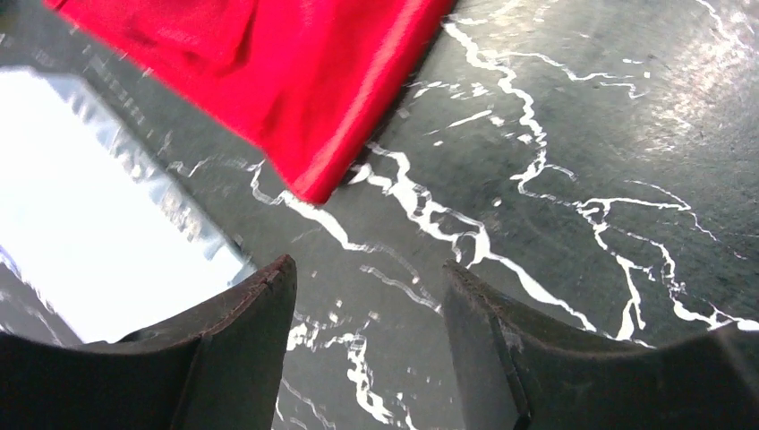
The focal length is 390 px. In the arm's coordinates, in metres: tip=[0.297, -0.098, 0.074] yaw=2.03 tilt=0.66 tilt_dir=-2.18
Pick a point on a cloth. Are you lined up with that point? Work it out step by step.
Cloth: at (294, 67)
Spot straight below the gripper: (407, 220)
Offset right in the image ≈ -0.061 m
Offset up in the image ≈ 0.076 m
Image right, in the arm's axes = (cos(yaw), sin(yaw)) = (cos(2.03), sin(2.03)) = (-0.443, 0.896)
Image up, in the arm's axes = (-sin(yaw), cos(yaw)) = (-0.896, -0.443)
Move = offset right × image right + offset up × image up = -0.061 × (-0.443, 0.896) + 0.076 × (-0.896, -0.443) = (-0.041, -0.088) m
New position = tip + move = (0.297, -0.098) + (-0.041, -0.088) = (0.256, -0.186) m
Distance to move = √((-0.041)² + (-0.088)²) = 0.097 m
Lined up (within 0.02 m)? 0.097 ≥ 0.02, so no
